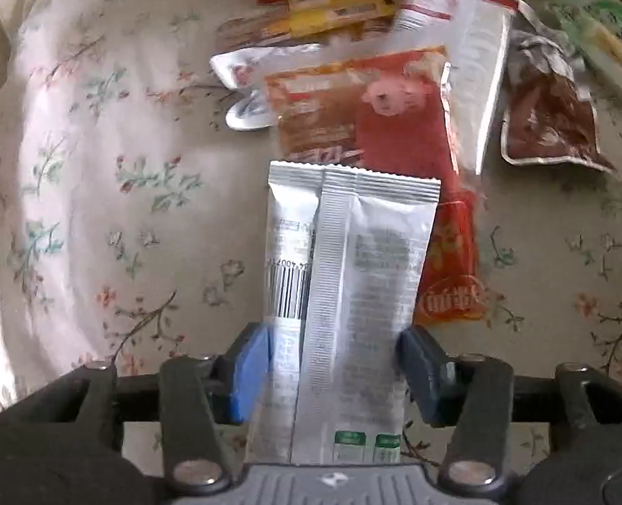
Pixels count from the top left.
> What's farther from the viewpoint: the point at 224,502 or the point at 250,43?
the point at 250,43
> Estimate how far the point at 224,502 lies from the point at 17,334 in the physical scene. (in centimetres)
20.1 cm
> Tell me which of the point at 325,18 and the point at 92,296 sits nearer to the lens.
the point at 92,296
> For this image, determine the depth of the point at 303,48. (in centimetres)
22.5 cm
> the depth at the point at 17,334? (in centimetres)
20.2 cm
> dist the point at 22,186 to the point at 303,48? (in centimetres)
17.5 cm
